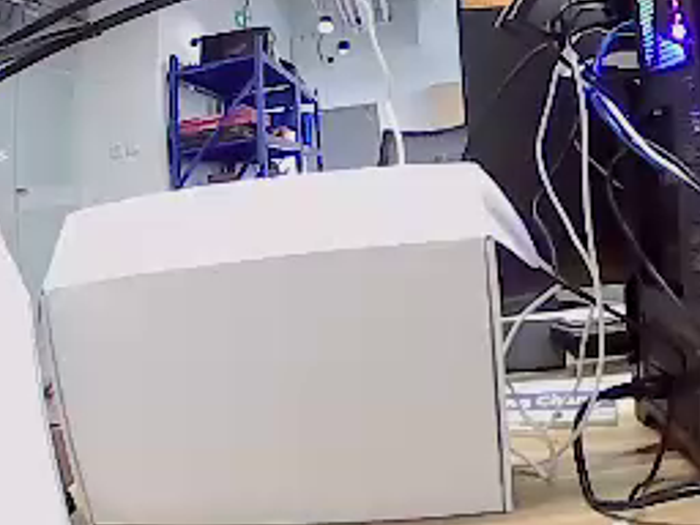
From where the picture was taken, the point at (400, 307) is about 502 millimeters away.
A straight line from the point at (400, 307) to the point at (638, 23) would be 286 millimeters long.
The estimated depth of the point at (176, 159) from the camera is 4383 millimeters.
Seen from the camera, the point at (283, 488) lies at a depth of 532 millimeters.
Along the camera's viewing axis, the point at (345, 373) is 513 millimeters out.
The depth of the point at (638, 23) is 538 millimeters.
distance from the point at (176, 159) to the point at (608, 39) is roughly 4040 millimeters
